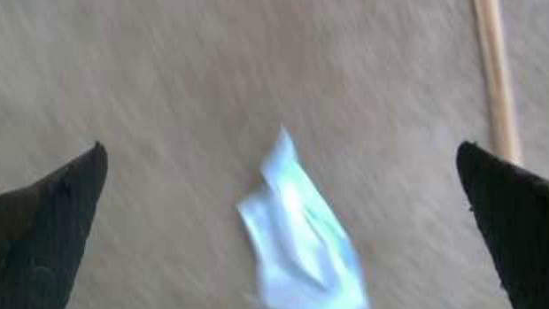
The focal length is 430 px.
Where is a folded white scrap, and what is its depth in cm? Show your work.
Position in the image: (303, 256)
Edges: (251, 242), (337, 219)
Apparent span = √((337 − 251)² + (242 − 219)²) = 89 px
Physical span ≈ 6.5 cm
Distance from the camera = focal length × physical span ÷ apparent span = 430 × 6.5 ÷ 89 = 31.4 cm
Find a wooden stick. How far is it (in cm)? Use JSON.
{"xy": [491, 20], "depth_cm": 33.3}
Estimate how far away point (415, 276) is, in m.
0.323
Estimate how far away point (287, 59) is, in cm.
31.9
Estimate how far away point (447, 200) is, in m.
0.327
